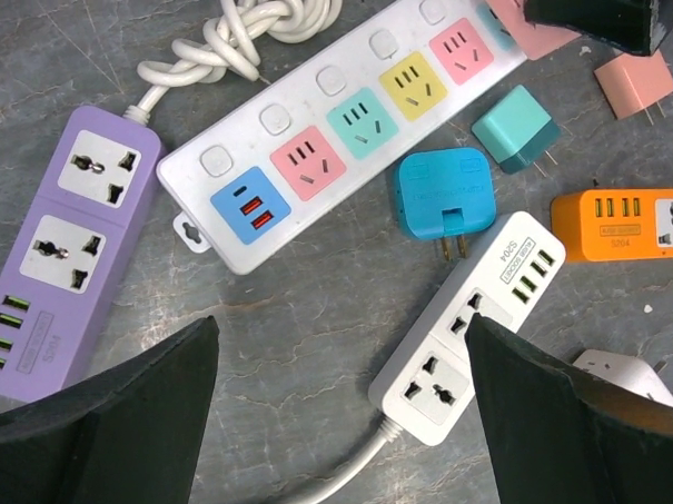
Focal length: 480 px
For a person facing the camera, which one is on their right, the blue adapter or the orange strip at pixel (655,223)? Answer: The blue adapter.
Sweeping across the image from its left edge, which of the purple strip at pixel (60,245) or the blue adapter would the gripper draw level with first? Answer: The purple strip.
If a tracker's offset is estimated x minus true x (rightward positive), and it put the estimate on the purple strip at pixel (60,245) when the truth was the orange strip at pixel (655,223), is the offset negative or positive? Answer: Negative.
